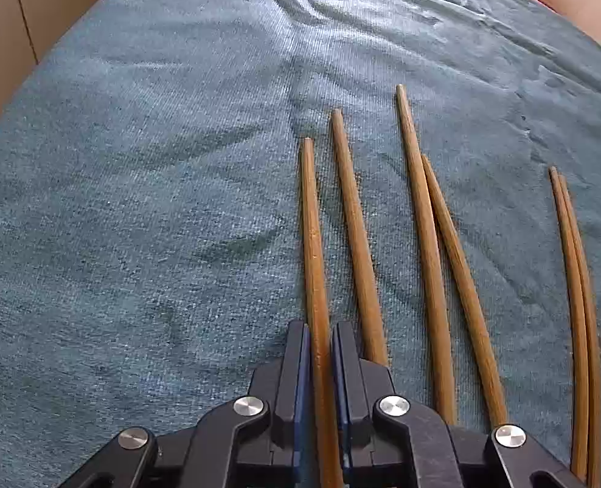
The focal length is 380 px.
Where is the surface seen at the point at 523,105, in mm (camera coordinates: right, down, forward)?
(165, -103, 229)

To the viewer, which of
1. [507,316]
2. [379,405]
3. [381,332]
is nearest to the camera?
[379,405]

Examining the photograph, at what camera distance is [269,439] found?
7.2cm

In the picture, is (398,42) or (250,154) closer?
(250,154)

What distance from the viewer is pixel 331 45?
20.2cm

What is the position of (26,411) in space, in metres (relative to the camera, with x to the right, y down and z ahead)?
(-0.096, 0.058, 0.094)

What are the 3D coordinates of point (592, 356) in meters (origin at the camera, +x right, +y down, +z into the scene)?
(0.154, 0.061, 0.147)

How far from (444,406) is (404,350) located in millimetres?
28

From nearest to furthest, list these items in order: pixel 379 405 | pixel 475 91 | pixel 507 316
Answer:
pixel 379 405, pixel 507 316, pixel 475 91

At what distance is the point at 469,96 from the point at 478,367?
172 mm

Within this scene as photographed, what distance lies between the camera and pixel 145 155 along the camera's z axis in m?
0.145

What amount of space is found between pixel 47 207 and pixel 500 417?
0.202 m

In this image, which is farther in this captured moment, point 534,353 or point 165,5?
point 165,5

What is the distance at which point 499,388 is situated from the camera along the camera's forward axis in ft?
0.424

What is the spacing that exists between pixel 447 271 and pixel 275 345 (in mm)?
80

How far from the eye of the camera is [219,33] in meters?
0.188

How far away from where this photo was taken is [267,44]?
0.191m

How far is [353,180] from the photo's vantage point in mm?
157

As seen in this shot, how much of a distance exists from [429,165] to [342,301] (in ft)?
0.277

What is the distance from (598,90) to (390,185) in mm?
358

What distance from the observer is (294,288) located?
0.447 ft

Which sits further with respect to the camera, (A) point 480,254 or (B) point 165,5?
(B) point 165,5

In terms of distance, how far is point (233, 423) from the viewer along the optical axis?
0.071 metres
